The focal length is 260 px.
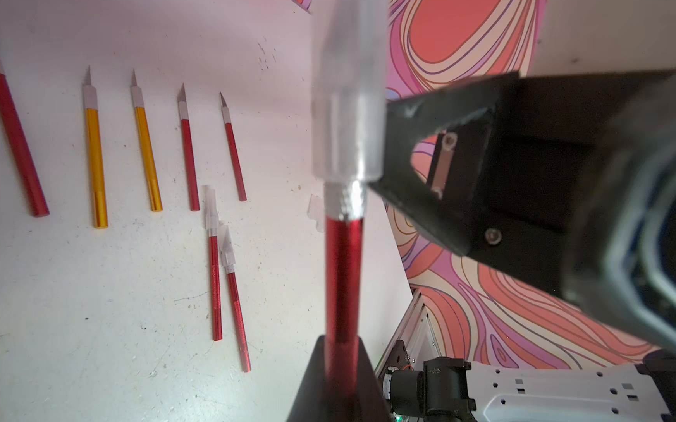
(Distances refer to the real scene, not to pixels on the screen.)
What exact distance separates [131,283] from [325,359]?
0.22 meters

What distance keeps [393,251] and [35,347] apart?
590mm

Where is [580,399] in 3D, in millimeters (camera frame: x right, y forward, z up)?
(292, 319, -213)

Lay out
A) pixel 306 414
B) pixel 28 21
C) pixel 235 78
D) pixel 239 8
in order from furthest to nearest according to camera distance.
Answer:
pixel 239 8 → pixel 235 78 → pixel 28 21 → pixel 306 414

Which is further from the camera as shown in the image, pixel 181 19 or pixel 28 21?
pixel 181 19

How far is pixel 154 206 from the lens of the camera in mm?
232

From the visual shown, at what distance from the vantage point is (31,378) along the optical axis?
157 mm

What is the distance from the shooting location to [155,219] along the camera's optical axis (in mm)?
233

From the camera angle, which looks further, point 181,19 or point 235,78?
point 235,78

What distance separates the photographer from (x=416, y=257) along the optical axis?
719 millimetres

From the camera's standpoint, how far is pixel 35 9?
19.8 centimetres

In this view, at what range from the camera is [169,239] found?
0.24 meters

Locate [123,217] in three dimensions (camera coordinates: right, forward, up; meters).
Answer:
(-0.177, 0.214, -0.005)

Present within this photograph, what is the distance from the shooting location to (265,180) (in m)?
0.36

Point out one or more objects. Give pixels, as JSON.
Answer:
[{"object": "red carving knife", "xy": [342, 278]}]

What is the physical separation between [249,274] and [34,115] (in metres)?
0.21

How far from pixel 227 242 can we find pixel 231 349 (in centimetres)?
10.0

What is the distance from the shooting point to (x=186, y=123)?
0.903ft
